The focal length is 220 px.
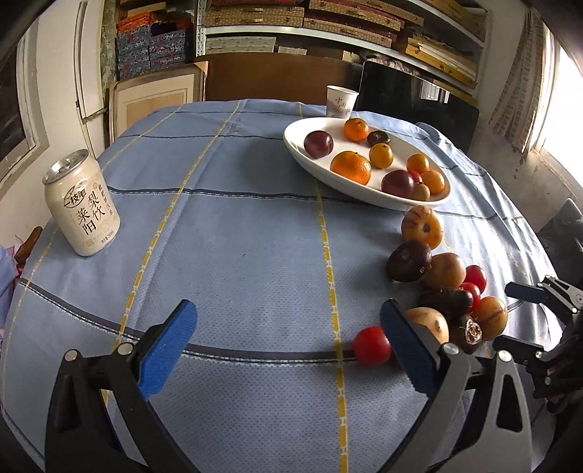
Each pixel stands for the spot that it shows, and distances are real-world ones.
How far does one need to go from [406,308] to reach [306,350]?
0.301 ft

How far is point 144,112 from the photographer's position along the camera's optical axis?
0.949m

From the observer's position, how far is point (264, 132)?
1.200 ft

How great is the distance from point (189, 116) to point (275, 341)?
0.496 m

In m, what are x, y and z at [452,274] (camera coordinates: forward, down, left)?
(0.148, 0.029, -0.135)

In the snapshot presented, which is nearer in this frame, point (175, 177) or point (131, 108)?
point (175, 177)

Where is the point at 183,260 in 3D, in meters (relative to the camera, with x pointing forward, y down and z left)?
(0.173, 0.017, 0.088)

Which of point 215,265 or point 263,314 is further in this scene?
point 215,265

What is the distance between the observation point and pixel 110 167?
251 millimetres

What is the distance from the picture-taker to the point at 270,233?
0.204 m

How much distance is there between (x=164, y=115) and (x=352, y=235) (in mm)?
516

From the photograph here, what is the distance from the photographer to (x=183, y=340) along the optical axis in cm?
8.9

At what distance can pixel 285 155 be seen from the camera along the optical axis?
0.311 meters

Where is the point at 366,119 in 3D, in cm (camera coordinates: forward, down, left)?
(51.2, -32.4, -21.0)

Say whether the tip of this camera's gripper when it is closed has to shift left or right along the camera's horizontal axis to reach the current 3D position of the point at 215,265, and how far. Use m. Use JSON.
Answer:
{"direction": "left", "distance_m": 0.058}

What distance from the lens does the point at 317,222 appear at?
0.220 m

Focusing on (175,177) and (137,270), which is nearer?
(137,270)

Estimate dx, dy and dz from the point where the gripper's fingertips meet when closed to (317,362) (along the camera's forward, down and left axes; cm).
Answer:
(0.0, 4.5, -2.0)

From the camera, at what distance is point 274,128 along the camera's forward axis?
1.262ft

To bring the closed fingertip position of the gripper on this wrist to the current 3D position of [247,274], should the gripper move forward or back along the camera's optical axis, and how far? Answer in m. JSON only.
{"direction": "forward", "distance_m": 0.042}

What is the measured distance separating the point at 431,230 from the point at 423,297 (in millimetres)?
73

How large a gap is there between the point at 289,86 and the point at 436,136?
881mm

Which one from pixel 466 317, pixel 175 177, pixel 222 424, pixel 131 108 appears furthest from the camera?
pixel 131 108

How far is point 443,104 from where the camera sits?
3.252ft

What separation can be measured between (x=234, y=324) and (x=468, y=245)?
0.292 metres

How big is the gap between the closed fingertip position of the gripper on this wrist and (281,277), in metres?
0.044

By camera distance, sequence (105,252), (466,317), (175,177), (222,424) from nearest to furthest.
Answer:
(222,424) < (466,317) < (105,252) < (175,177)
